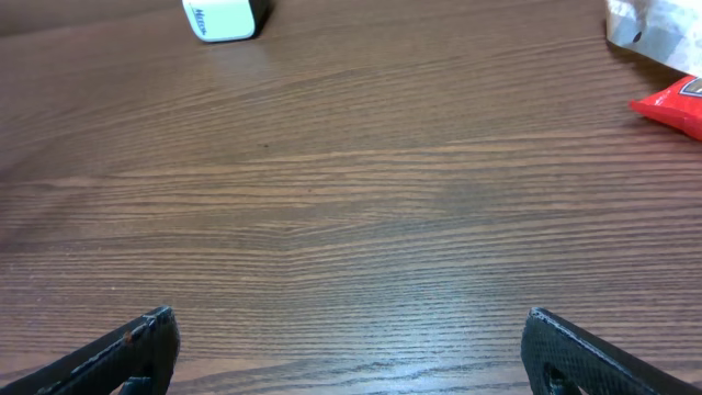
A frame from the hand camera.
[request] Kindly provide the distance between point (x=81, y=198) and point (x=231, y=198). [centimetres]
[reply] 15.5cm
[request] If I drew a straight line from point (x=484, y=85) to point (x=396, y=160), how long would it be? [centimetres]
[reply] 11.7cm
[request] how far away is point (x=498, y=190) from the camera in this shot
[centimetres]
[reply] 24.6cm
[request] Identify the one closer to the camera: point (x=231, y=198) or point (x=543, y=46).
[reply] point (x=231, y=198)
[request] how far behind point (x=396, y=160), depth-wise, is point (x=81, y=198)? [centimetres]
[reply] 4.3cm
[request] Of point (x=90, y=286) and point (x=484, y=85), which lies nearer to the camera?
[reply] point (x=90, y=286)
